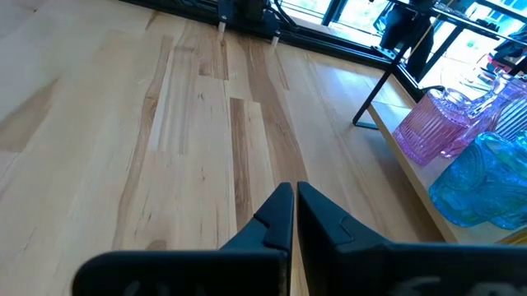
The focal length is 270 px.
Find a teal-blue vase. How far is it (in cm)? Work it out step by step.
Location: (478, 190)
Endpoints: (478, 136), (478, 223)
Span in the image = 223 - 136 = 87 px
Physical span: about 8.6 cm
Depth = focal length * physical span / span in the image = 270 * 8.6 / 87 = 26.7 cm
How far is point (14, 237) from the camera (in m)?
0.18
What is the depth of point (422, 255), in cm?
3.5
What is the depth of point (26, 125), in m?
0.24
